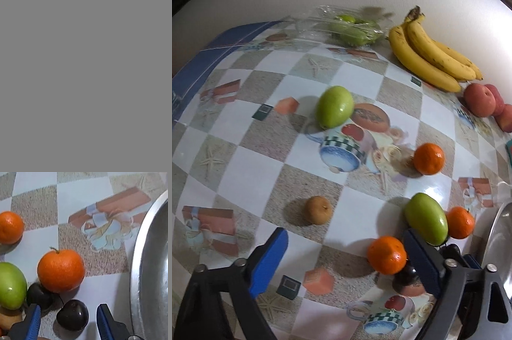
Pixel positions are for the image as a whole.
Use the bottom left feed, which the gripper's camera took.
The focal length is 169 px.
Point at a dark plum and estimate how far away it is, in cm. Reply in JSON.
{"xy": [72, 314], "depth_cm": 13.0}
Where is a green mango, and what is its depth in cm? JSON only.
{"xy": [7, 285], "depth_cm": 13.4}
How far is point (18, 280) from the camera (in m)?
0.140
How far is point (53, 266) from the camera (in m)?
0.131
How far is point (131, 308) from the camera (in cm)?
10.8
